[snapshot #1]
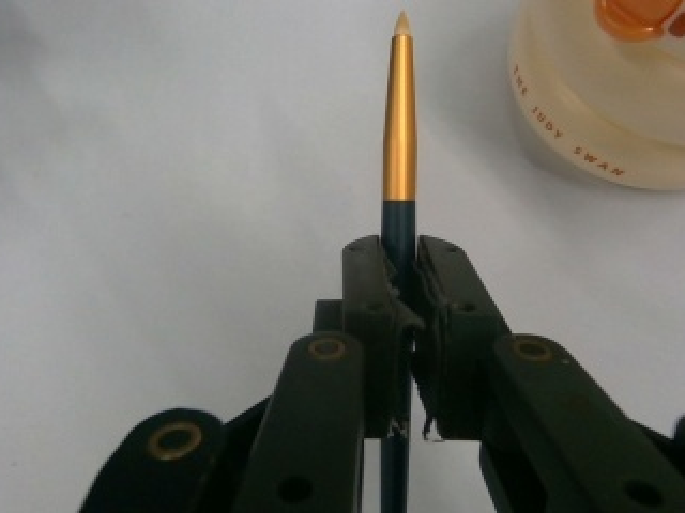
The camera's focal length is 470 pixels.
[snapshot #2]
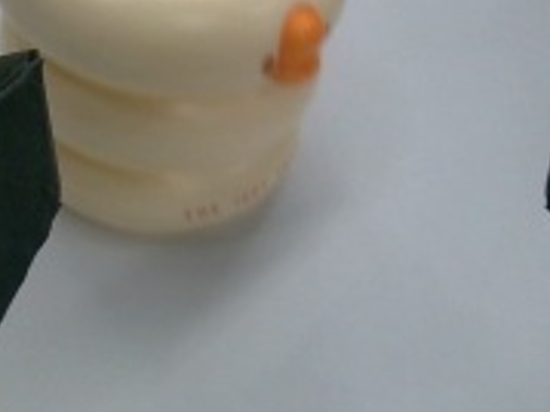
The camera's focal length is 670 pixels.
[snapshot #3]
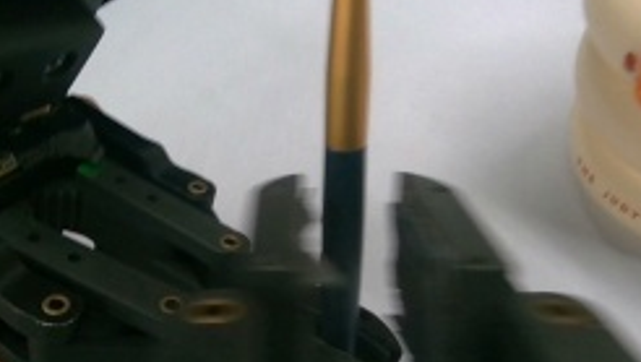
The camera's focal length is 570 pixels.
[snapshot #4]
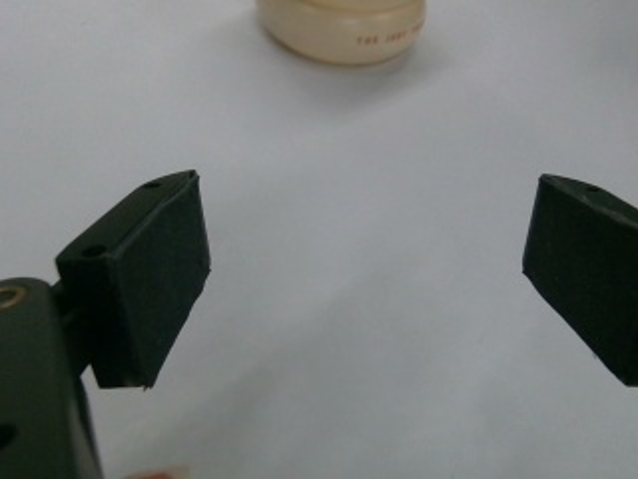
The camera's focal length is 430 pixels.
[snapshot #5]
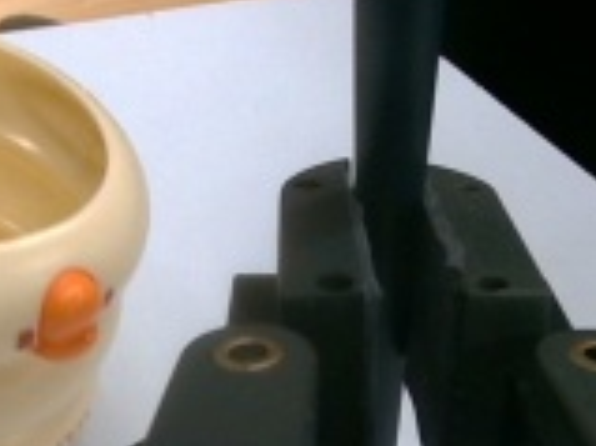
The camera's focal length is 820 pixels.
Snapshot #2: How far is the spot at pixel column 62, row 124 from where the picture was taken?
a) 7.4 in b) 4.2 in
a
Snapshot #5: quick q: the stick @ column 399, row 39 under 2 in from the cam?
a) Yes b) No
b
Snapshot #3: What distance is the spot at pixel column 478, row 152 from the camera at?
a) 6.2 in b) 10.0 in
b
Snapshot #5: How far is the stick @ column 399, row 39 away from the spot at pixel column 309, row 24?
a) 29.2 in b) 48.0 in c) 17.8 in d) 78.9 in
c
